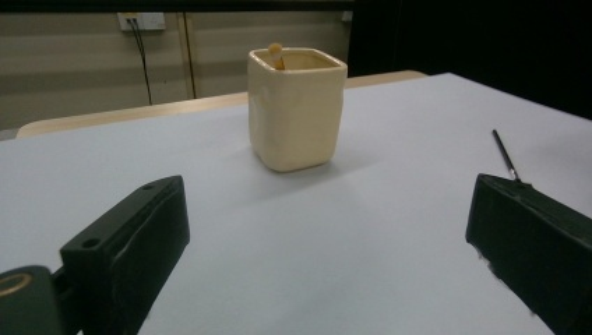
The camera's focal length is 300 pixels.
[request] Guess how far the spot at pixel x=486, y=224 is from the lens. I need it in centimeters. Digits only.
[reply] 7.6
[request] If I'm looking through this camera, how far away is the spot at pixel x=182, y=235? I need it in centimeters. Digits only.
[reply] 8.3
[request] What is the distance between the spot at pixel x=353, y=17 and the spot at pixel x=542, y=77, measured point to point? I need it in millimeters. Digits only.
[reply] 768
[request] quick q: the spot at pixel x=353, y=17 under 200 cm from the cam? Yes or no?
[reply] yes
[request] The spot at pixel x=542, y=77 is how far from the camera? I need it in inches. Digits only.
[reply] 37.4
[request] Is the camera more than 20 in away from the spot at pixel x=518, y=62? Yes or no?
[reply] yes
